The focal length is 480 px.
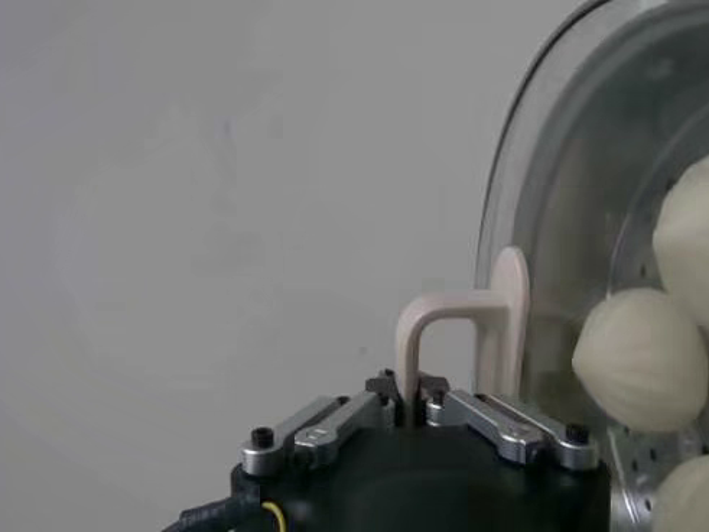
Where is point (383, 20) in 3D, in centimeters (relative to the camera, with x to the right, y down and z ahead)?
(2.8, -23.7, 45.9)

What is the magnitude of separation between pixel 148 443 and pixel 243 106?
0.367 metres

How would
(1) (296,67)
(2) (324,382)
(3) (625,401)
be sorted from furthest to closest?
(2) (324,382), (1) (296,67), (3) (625,401)

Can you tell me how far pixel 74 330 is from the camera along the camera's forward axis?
0.508 m

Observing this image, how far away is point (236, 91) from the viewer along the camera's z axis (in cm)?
47.2

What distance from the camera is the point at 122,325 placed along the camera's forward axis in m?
0.505

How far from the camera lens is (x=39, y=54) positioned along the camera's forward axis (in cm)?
48.1

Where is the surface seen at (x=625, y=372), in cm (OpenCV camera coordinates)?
(13.9, 5.4, 23.3)

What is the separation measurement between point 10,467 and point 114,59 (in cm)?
44.7

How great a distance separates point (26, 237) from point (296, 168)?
0.287m

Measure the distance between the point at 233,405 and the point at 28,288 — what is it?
244 mm

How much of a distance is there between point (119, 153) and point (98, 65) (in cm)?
8.7

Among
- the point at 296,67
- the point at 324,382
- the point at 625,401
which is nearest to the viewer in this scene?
the point at 625,401

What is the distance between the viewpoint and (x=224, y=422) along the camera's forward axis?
20.05 inches

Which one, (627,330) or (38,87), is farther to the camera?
(38,87)

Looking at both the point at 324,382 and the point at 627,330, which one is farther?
the point at 324,382

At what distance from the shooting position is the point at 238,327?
49.7cm

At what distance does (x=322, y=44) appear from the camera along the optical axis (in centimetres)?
46.3

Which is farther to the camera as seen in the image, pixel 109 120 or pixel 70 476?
pixel 70 476

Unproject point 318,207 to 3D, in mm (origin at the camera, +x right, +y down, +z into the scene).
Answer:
(-36, -58, 480)

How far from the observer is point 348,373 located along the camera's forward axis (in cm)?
49.9

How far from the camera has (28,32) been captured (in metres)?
0.479

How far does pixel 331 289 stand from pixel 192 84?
0.800 feet
